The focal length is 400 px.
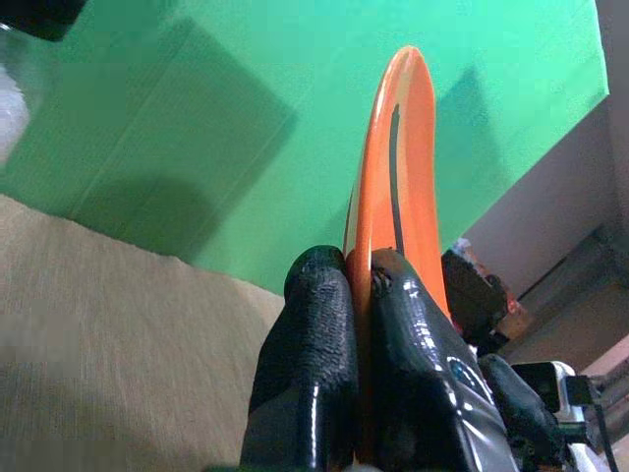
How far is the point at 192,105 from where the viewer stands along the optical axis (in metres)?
0.317

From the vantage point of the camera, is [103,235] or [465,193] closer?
[103,235]

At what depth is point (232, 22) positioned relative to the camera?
0.965 ft

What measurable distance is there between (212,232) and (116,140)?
5.08 inches

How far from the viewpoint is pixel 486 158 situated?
1.729ft

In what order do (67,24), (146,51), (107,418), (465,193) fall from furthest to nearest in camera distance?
(465,193) → (146,51) → (107,418) → (67,24)

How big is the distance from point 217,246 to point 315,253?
350 millimetres

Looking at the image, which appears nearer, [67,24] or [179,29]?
[67,24]

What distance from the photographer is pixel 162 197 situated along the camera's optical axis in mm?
352

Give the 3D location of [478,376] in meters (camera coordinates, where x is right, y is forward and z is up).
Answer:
(0.026, 0.064, -0.022)

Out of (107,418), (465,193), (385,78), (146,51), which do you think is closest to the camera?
(385,78)

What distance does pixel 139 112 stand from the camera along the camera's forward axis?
0.992ft

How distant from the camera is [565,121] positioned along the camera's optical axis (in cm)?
54.8

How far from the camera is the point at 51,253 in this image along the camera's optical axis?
29.2 centimetres

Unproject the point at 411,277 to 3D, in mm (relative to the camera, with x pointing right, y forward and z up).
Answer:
(17, 74, -8)

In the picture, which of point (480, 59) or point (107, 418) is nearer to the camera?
point (107, 418)

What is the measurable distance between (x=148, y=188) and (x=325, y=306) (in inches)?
12.45

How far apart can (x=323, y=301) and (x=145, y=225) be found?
33.5cm

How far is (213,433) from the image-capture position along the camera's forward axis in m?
0.274

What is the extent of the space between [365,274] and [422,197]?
15.4 cm

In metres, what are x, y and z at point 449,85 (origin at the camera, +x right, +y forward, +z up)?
(0.141, 0.424, 0.161)

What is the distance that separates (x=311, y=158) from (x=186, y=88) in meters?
0.140

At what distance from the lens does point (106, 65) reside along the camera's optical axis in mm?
275
